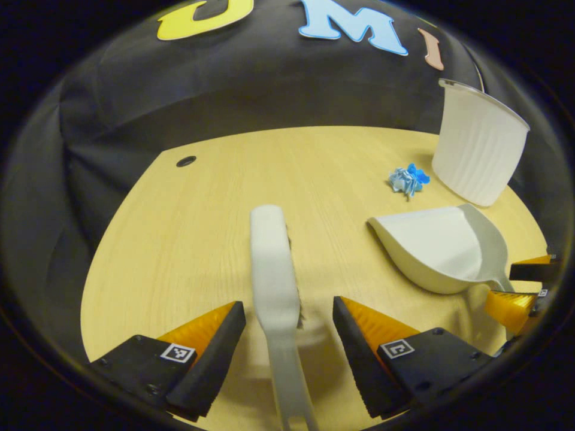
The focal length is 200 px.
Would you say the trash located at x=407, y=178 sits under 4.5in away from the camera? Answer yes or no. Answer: no
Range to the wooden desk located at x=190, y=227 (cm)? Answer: 27.9cm
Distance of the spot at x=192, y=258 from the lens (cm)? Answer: 23.6cm
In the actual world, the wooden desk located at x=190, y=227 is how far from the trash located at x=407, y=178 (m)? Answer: 0.381m
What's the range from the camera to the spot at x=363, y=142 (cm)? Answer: 46.3cm
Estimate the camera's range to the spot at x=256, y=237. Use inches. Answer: 7.8in
